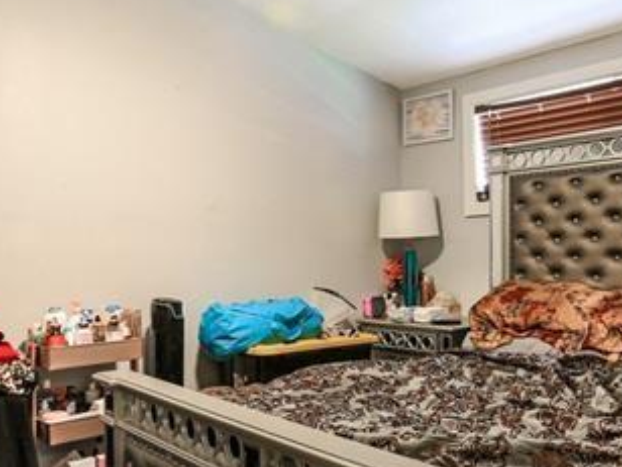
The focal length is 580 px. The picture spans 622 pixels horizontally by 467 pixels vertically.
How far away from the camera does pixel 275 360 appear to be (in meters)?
2.78

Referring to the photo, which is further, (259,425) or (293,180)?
(293,180)

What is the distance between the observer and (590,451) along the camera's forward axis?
1.22m

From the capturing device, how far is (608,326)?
2.28 m

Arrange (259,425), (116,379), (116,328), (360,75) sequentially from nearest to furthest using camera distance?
(259,425) < (116,379) < (116,328) < (360,75)

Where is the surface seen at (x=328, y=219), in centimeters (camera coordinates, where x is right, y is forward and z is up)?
(12, 349, 8)

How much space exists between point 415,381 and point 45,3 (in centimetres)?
218

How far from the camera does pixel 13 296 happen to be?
2.44 meters

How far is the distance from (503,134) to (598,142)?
0.65 metres

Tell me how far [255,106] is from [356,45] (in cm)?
70

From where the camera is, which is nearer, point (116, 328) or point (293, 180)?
point (116, 328)

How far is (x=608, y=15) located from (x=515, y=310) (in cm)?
147

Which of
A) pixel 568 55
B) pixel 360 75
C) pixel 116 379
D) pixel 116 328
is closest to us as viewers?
pixel 116 379

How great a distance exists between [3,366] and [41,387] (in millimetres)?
309

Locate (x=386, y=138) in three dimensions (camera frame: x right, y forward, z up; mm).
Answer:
(514, 3818, 617)

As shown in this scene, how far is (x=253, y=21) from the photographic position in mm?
3224

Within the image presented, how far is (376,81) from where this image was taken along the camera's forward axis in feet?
12.4

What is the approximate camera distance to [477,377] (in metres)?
1.98

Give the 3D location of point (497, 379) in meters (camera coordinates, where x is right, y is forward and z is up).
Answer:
(0.66, 1.94, -0.51)

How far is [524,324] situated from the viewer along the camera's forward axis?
2517 millimetres

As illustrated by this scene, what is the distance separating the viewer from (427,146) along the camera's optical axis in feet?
12.2

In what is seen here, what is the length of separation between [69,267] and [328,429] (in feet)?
5.31

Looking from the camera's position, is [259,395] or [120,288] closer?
[259,395]
